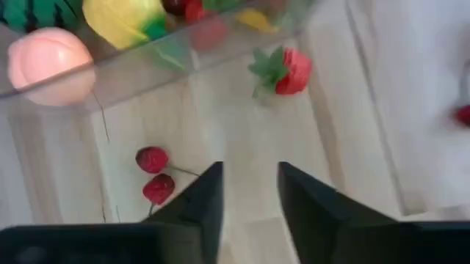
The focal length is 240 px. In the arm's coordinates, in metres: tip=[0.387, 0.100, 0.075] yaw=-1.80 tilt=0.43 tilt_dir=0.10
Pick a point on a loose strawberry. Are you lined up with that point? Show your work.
Loose strawberry: at (285, 72)
Spot straight below the gripper: (261, 159)
Error right in the image ≈ 0.018 m
Error up in the image ≈ 0.064 m
Image right, in the arm's axes = (cos(yaw), sin(yaw)) = (cos(-1.80), sin(-1.80)) = (-0.227, -0.974)
Image up, in the arm's axes = (-sin(yaw), cos(yaw)) = (0.974, -0.227)
Move = error right · image right + error up · image up = 0.018 · (-0.227, -0.974) + 0.064 · (0.974, -0.227) = (0.058, -0.032) m
New position = tip + move = (0.387, 0.100) + (0.058, -0.032) = (0.445, 0.068) m
Length of the move = √(0.058² + (-0.032)²) = 0.066 m
Lined up (within 0.02 m)? 0.066 ≥ 0.02, so no
